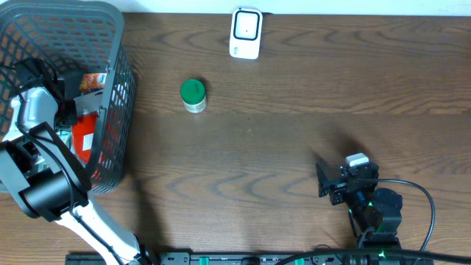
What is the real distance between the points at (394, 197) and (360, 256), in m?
0.130
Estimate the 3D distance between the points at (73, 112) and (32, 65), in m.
0.161
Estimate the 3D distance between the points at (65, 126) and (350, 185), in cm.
70.8
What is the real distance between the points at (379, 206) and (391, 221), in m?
0.033
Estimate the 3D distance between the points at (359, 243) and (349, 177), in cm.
14.4
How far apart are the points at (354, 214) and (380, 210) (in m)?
0.103
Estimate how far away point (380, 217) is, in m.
0.627
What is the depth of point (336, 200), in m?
0.771
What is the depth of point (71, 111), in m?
0.847
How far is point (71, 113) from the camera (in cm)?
84.7
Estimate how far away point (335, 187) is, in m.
0.739
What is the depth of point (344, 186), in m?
0.740
